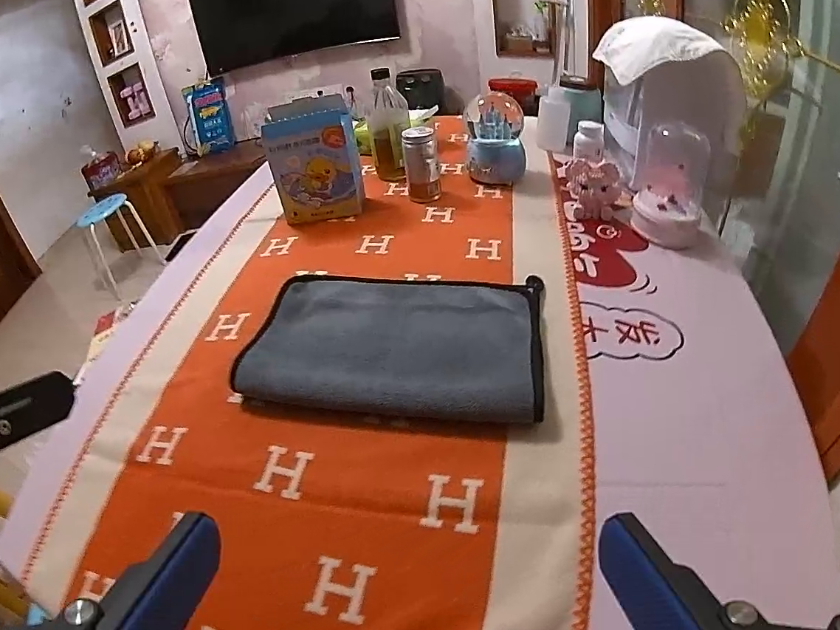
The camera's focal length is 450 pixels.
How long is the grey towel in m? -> 0.303 meters
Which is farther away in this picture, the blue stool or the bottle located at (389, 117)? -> the blue stool
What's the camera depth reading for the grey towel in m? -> 0.454 meters
